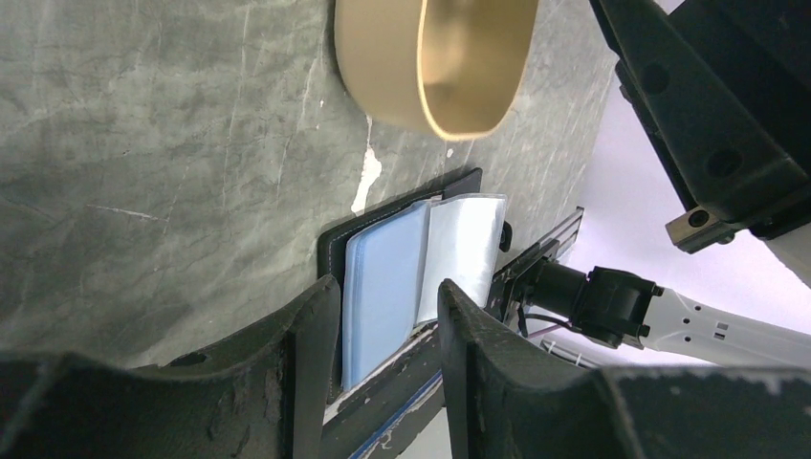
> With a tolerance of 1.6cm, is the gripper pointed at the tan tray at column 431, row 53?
no
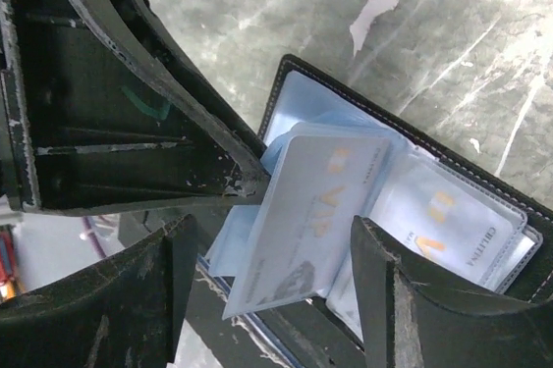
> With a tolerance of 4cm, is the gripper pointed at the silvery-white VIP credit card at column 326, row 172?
yes
